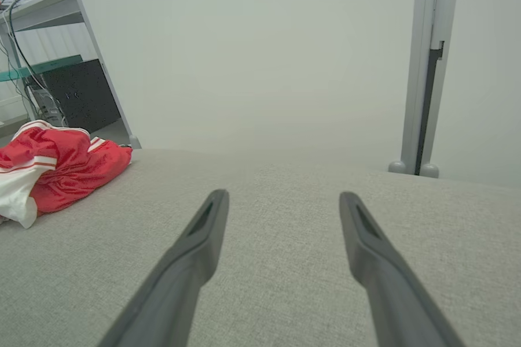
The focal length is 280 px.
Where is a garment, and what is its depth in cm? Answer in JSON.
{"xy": [30, 174], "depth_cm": 36.4}
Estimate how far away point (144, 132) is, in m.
1.07
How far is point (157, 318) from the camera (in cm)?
6.1
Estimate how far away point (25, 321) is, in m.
0.24
